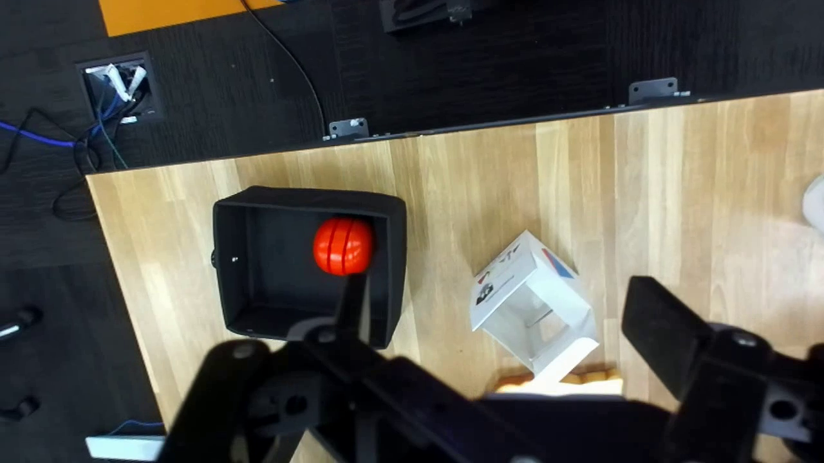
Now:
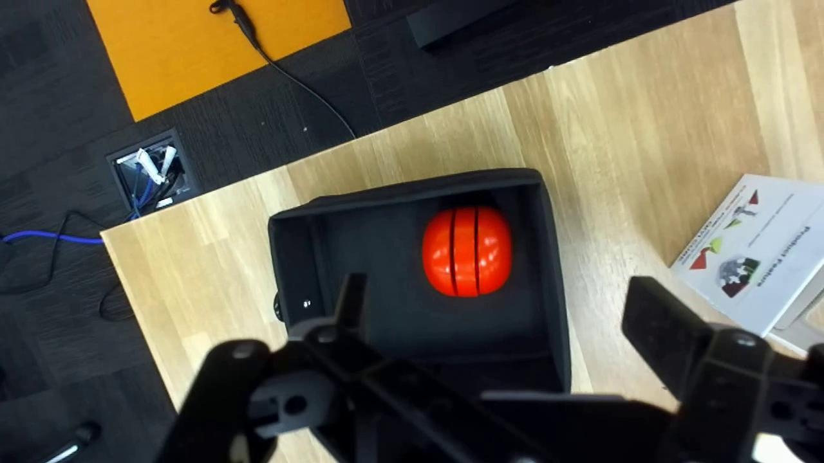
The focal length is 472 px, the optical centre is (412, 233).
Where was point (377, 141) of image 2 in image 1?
[301, 157]
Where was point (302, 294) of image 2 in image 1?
[232, 253]
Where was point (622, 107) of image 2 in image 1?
[461, 171]
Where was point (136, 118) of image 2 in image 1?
[110, 33]
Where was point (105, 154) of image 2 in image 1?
[75, 61]
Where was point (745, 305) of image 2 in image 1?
[479, 311]
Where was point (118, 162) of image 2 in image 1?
[87, 71]
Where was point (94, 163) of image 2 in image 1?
[62, 68]
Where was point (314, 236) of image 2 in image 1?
[247, 215]
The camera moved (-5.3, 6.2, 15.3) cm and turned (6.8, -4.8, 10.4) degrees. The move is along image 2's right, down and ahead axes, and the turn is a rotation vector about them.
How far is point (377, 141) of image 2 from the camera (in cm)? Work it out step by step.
Same point in image 1: (301, 157)
Lens distortion: small
Corrected for the turn = (301, 157) rotated by (-6.8, 4.8, -10.4) degrees = (336, 231)
Parallax in y = 231 - 141 = 90 px
Pixels from centre = 231 - 233 = -2 px
Depth = (focal length * move down - pixels from centre * move ahead) / parallax = (472 * 6.2 - (-2) * 15.3) / 90 = (2926.4 - (-30.6)) / 90 = 2957 / 90 = 32.9 cm
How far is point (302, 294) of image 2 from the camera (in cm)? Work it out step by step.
Same point in image 1: (232, 253)
Lens distortion: small
Corrected for the turn = (232, 253) rotated by (-6.8, 4.8, -10.4) degrees = (285, 337)
Parallax in y = 337 - 294 = 43 px
Pixels from centre = 337 - 233 = 104 px
Depth = (focal length * move down - pixels from centre * move ahead) / parallax = (472 * 6.2 - 104 * 15.3) / 43 = (2926.4 - 1591.2) / 43 = 1335.2 / 43 = 31.1 cm
